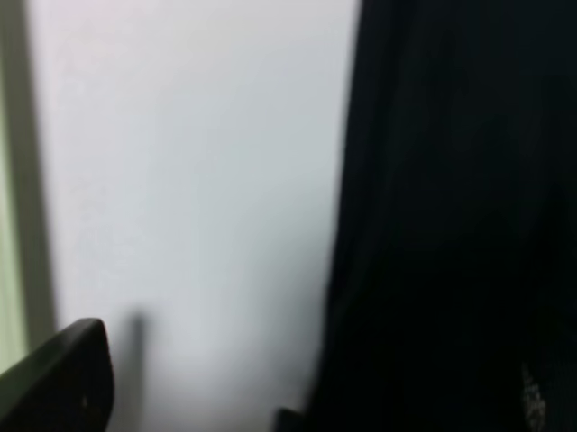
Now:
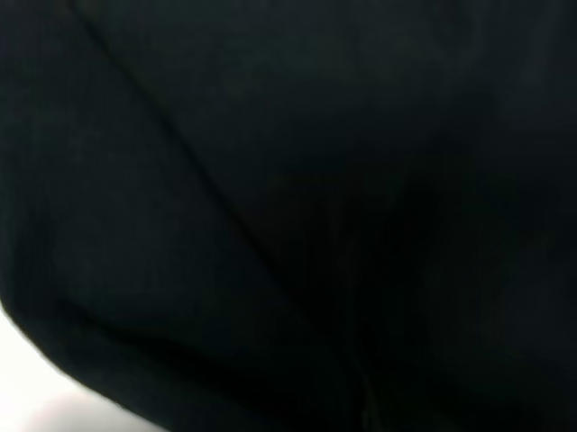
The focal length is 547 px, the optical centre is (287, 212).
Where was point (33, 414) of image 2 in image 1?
out of view
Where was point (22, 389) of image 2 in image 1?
out of view
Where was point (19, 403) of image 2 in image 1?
out of view
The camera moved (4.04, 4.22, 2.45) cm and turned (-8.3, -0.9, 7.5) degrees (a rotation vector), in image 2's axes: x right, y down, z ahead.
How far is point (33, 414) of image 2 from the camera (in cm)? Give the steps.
Match in image 1: out of view, so can't triangulate
Estimated depth ≈ 13.2 cm
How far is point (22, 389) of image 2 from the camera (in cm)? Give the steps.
Match in image 1: out of view, so can't triangulate
Estimated depth ≈ 13.1 cm
